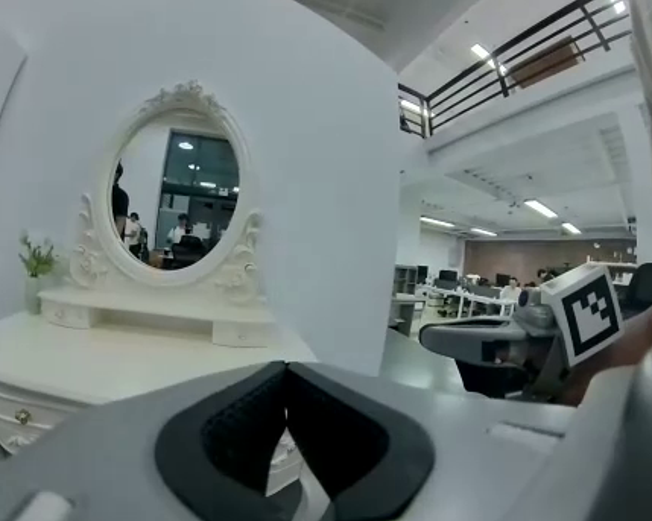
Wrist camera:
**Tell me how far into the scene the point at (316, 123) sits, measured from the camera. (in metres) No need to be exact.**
0.86 metres

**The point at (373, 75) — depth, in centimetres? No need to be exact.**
98 centimetres

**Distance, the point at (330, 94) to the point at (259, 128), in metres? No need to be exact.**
0.38 metres

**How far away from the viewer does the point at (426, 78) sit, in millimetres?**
3308 millimetres

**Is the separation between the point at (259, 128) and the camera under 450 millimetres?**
no

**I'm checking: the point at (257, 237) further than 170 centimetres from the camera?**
no

